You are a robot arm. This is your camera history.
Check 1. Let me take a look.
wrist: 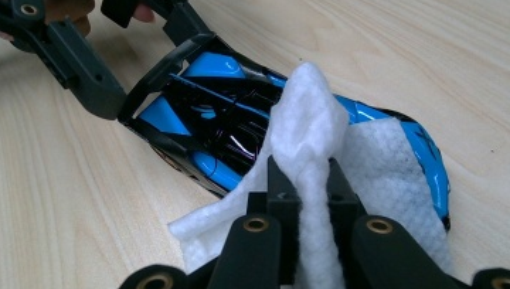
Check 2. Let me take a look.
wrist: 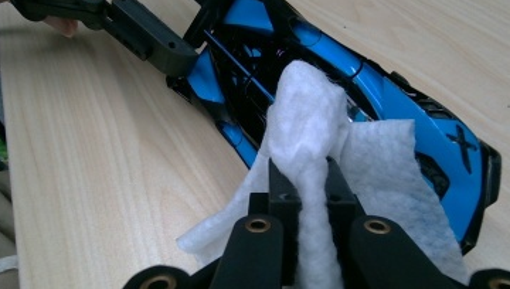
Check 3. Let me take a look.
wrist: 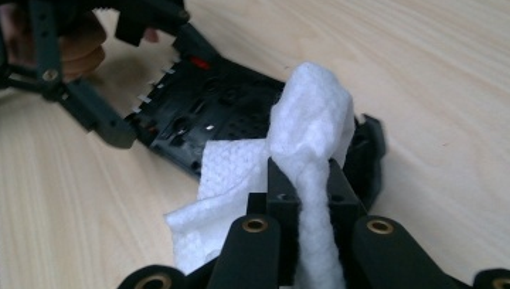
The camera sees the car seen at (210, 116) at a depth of 167 mm.
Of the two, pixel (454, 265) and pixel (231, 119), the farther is pixel (231, 119).
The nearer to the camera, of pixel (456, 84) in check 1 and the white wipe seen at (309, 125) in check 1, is the white wipe seen at (309, 125) in check 1.
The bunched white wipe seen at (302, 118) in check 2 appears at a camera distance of 92 mm.
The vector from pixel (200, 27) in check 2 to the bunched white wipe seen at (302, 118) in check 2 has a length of 89 mm.
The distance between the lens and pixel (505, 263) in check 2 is 112 mm.
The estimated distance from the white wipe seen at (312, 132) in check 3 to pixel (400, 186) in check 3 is 83 mm.
